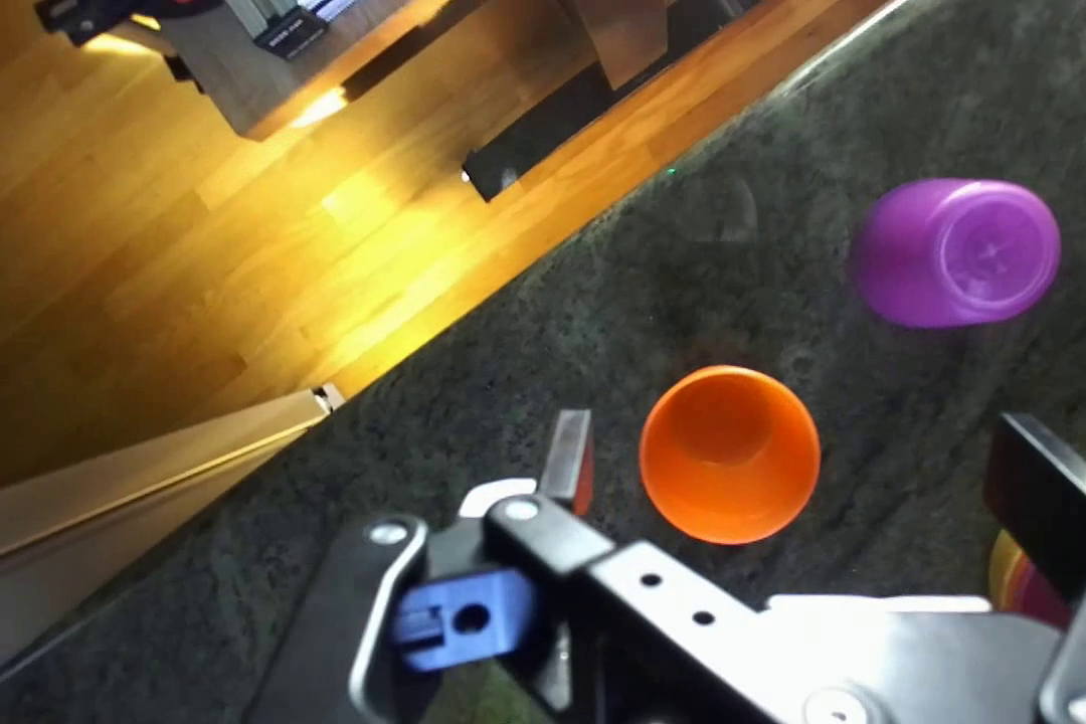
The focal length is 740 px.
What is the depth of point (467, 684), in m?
0.427
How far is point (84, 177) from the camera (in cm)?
136.1
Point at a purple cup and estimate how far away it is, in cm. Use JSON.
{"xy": [955, 252], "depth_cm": 30.1}
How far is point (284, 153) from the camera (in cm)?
134.1
